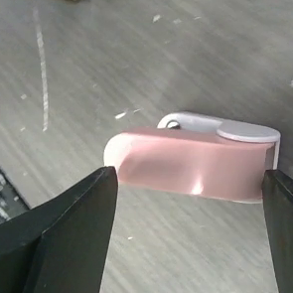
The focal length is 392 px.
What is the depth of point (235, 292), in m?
0.190
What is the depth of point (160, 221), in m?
0.212
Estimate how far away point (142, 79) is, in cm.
20.6
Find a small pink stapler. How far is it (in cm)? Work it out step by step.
Position in the image: (195, 161)
Edge pixels: (108, 142), (276, 167)
Apparent size = √((276 − 108)² + (167 − 142)²) = 170 px
True size ≈ 6.7 cm
Distance from the camera = focal length × true size / apparent size = 392 × 6.7 / 170 = 15.4 cm
